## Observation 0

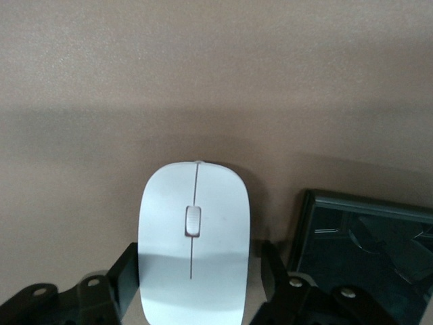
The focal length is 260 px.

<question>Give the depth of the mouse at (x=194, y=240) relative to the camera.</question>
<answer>12.7 centimetres</answer>
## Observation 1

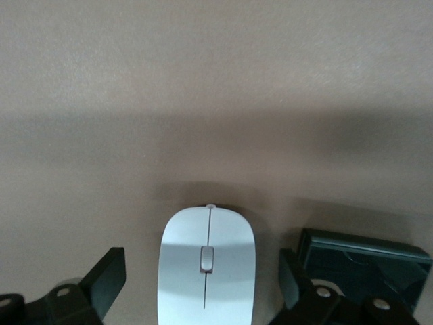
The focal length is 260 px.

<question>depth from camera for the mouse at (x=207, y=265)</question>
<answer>14.6 centimetres</answer>
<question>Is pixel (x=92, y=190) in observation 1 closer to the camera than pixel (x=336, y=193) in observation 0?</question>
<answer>No</answer>
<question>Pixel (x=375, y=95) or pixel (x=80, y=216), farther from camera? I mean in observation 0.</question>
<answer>Pixel (x=80, y=216)</answer>
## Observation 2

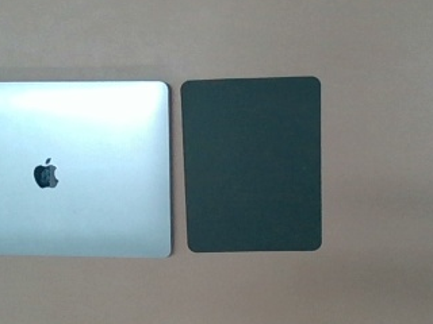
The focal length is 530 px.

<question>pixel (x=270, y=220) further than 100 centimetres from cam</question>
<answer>No</answer>
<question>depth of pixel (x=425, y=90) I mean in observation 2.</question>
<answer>60.9 centimetres</answer>
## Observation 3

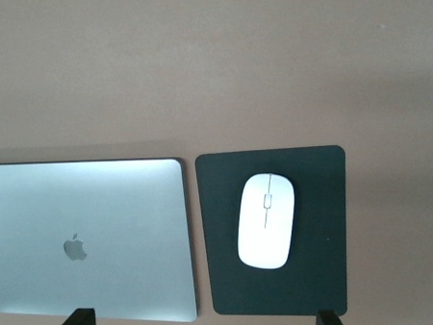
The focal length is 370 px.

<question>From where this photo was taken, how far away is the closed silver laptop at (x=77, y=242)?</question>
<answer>46.6 centimetres</answer>
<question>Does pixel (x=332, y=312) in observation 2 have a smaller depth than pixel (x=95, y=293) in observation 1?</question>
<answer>No</answer>
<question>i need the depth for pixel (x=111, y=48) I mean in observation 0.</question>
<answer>13.0 centimetres</answer>
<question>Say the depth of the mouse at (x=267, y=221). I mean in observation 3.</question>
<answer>40.8 centimetres</answer>
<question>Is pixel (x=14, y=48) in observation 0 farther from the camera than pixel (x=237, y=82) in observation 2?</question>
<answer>No</answer>
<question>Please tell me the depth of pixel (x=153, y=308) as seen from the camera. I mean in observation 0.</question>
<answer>13.8 centimetres</answer>
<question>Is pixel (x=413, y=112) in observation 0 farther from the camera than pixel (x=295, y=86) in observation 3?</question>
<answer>No</answer>
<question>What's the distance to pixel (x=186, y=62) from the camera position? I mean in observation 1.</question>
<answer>14.4 centimetres</answer>
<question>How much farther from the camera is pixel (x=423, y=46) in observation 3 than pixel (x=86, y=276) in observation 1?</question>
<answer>24.0 centimetres</answer>
